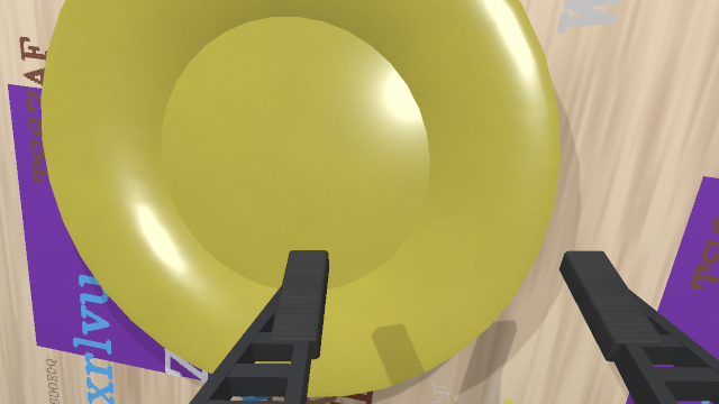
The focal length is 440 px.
1. How far from the camera would you say the surface at <65, 300> is? [mm] Roughly is fine.
179 mm.
2. closer one? the plate at <305, 161> / the surface at <37, 294>
The plate at <305, 161>.
3. Depth check: is the surface at <492, 53> in front of the surface at <322, 364> from the camera's point of view?
Yep.
4. The surface at <308, 237> — depth? [mm] Roughly is fine.
150 mm.
5. How far into the scene is the surface at <481, 203>, counting from the camera? [mm] Roughly is fine.
131 mm.
6. In this photo, does the surface at <585, 203> lie less than 200 mm from the point the shot was taken from?
Yep.
